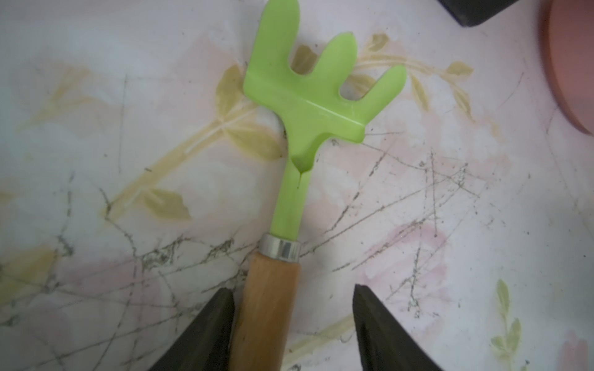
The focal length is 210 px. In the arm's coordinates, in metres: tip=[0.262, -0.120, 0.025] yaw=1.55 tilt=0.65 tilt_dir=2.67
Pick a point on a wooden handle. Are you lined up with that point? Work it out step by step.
Wooden handle: pixel (270, 308)
Going straight down, the gripper lands at: (293, 298)
Offset right in the picture: about -0.012 m
Offset up in the picture: about 0.001 m
Picture right, in the arm's axes = (cos(yaw), sin(yaw)) = (cos(1.55), sin(1.55)) = (0.021, 1.000)
Picture up, in the arm's axes = (-sin(yaw), cos(yaw)) = (-1.000, 0.021)
Move = offset right * picture right + offset up * picture up = -0.012 * (0.021, 1.000) + 0.001 * (-1.000, 0.021) = (-0.001, -0.012) m
New position = tip + move = (0.262, -0.120) + (-0.001, -0.012) = (0.261, -0.132) m
Distance to move = sqrt((-0.001)^2 + (-0.012)^2) = 0.012 m
Lined up (within 0.02 m)? 0.012 < 0.02, so yes
